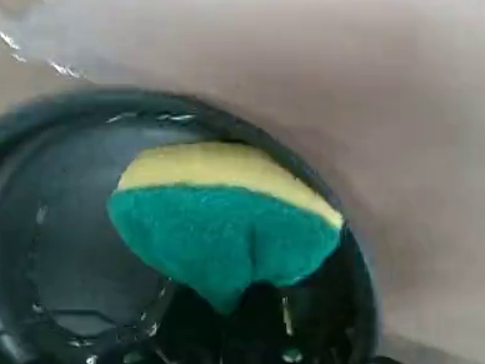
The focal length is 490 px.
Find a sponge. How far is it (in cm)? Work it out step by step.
Position in the image: (213, 215)
Edges: (138, 157), (299, 280)
Size in the image = √((299 - 138)² + (280 - 157)²) = 203 px
Real size ≈ 6.1 cm
Distance = focal length × real size / size in the image = 490 × 6.1 / 203 = 14.7 cm
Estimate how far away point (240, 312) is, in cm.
12.5
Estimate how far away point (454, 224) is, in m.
0.170
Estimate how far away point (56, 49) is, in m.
0.166
